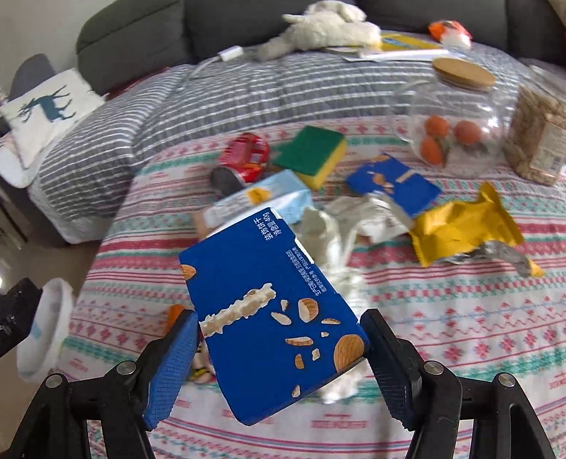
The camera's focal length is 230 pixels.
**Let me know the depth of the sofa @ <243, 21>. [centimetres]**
Its depth is about 62.2cm.

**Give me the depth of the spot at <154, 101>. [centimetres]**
That's 54.7cm.

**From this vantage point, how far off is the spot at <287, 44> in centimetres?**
Close to 48.4cm.

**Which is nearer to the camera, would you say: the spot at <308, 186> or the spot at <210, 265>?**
The spot at <210, 265> is closer.

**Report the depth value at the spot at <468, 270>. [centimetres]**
Approximately 19.7cm.

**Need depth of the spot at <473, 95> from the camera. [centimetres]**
The depth is 20.8cm.

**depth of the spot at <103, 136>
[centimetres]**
46.3cm.

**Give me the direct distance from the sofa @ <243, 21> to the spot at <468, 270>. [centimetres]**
Approximately 86.5cm.

